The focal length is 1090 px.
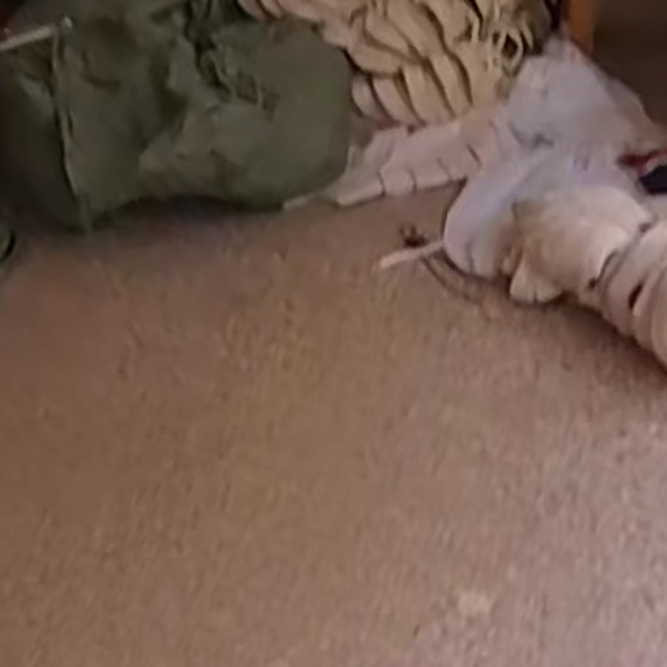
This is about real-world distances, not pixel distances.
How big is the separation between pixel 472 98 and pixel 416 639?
103.9 cm

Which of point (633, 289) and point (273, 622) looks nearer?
point (273, 622)

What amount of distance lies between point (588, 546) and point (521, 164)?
2.473 feet

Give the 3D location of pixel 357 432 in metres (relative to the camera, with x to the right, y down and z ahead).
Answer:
(0.028, 0.116, 1.280)

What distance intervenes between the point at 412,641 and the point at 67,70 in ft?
3.428

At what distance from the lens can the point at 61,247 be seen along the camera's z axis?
1627mm

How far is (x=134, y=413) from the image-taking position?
1.332 metres

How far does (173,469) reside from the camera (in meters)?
1.254

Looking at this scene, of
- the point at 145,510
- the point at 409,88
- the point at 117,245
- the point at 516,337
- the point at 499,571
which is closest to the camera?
the point at 499,571

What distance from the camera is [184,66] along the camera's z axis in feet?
5.401

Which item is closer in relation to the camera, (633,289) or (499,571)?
(499,571)

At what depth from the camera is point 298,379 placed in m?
1.368

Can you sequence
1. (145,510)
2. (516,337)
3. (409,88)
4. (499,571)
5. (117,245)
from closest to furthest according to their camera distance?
(499,571) < (145,510) < (516,337) < (117,245) < (409,88)

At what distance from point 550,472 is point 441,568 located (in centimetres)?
17.2

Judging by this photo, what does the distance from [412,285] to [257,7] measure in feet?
1.960

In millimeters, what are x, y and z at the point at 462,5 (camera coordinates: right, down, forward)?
(215, -548, 1817)

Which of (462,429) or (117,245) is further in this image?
(117,245)

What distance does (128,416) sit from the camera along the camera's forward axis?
1.327 meters

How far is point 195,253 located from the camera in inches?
63.64

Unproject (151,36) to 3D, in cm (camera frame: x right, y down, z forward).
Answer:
(-28.5, -46.6, 171.7)

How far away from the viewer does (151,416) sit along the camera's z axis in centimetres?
132.2

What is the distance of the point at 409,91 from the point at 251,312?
1.737 feet

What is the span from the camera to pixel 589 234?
131.4 centimetres
